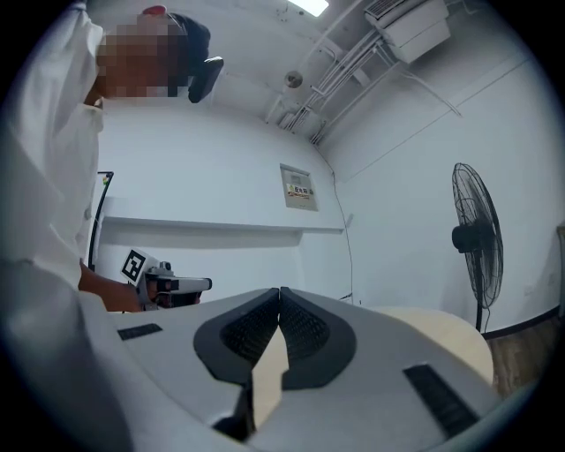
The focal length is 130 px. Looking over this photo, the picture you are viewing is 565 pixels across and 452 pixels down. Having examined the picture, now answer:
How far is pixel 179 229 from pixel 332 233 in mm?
1564

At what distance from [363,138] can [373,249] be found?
1457mm

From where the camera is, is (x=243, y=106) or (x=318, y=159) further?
(x=318, y=159)

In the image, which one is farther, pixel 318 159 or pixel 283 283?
pixel 318 159

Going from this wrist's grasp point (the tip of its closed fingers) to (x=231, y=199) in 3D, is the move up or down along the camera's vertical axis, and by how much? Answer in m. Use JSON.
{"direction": "up", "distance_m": 0.247}

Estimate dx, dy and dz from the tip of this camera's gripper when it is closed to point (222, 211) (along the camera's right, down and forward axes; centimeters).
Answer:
(-44.1, -15.0, 83.6)

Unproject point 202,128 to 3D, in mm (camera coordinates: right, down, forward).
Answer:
(-825, -994, 1087)

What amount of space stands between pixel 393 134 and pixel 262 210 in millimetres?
1732

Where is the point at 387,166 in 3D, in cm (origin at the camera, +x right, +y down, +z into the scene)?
(121.0, -66.6, 123.0)

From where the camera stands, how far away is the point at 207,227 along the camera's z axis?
948 millimetres

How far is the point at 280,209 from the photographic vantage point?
1221 mm

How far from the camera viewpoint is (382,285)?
1242 mm

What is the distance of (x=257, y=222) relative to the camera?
1.060m

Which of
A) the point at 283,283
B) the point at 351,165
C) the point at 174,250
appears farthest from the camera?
the point at 351,165

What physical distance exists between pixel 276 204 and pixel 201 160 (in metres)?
0.773

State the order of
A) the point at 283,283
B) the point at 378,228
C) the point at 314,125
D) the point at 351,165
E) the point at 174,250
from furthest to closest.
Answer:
the point at 314,125
the point at 351,165
the point at 378,228
the point at 283,283
the point at 174,250

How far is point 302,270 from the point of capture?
4.242 feet

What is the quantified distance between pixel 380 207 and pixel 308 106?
166.0 centimetres

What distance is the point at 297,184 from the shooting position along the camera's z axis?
5.057ft

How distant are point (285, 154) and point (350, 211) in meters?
1.116

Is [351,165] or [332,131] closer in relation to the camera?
[351,165]

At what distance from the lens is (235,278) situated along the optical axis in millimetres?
971

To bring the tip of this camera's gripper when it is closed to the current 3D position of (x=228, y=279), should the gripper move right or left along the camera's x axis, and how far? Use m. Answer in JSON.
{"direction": "left", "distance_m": 0.408}

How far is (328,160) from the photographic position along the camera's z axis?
197.4cm

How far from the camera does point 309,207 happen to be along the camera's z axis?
1500mm

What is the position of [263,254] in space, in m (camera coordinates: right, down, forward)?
(-0.167, 0.267, 1.157)

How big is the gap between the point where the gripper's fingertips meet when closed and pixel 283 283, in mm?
1160
